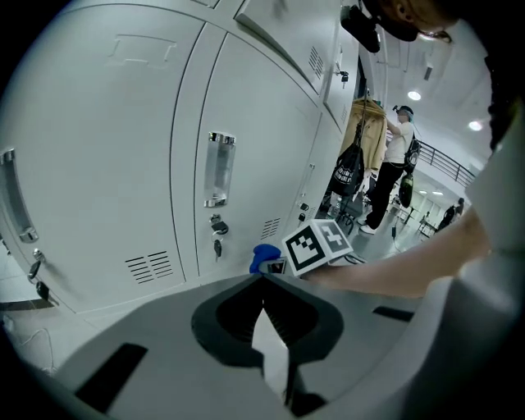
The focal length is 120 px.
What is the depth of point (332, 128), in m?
0.342
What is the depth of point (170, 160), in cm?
11.6
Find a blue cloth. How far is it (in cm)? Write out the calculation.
Pixel: (263, 253)
Edge pixels: (250, 265), (274, 246)
Apparent span = sqrt((274 - 250)^2 + (265 - 246)^2) = 31 px
Physical span: about 7.4 cm
Depth = focal length * physical span / apparent span = 120 * 7.4 / 31 = 28.6 cm
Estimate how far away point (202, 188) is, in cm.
16.1
